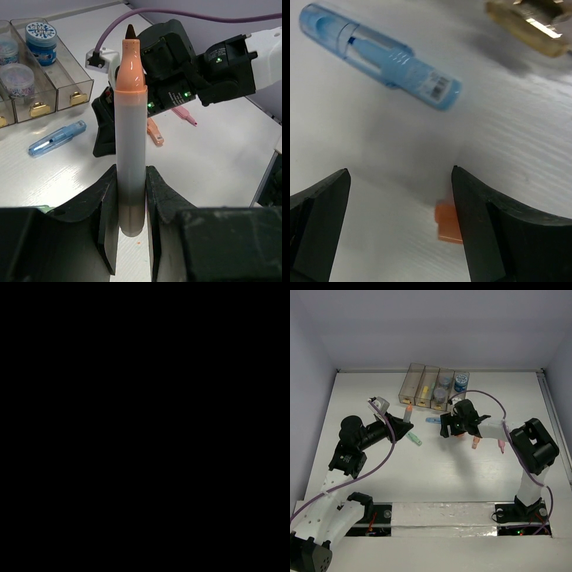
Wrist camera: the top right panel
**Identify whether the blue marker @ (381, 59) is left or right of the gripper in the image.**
Left

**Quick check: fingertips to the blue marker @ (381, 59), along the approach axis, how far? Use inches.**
Around 1.8 inches

